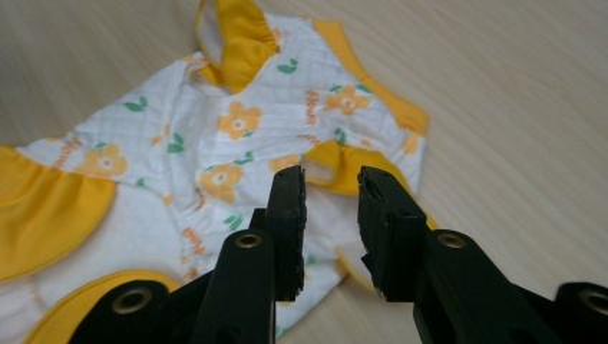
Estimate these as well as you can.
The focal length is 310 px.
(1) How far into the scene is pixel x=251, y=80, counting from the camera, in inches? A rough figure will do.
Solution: 9 inches.
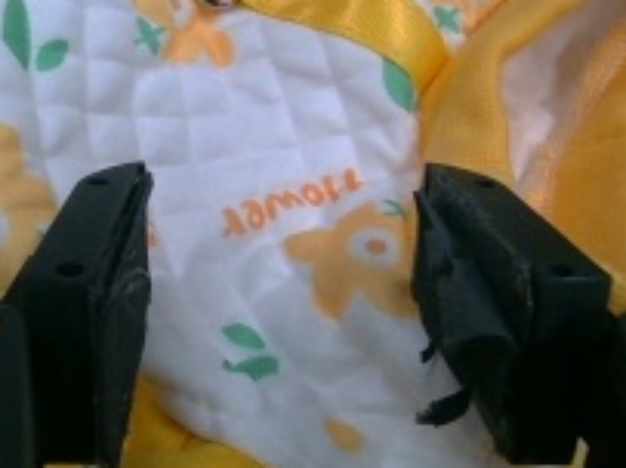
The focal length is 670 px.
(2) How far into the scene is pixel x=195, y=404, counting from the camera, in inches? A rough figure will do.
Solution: 4 inches.
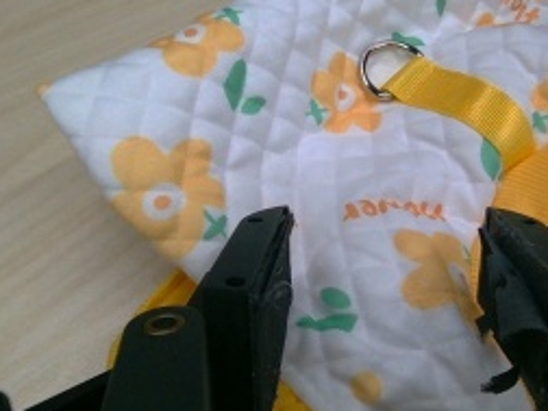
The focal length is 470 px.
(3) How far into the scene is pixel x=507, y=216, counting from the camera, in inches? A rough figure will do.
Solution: 3 inches.
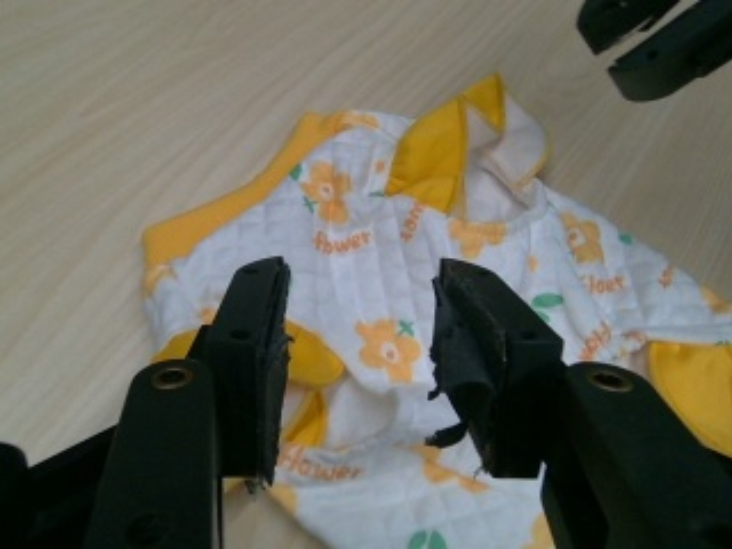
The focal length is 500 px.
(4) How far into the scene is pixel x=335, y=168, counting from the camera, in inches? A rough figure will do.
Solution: 9 inches.
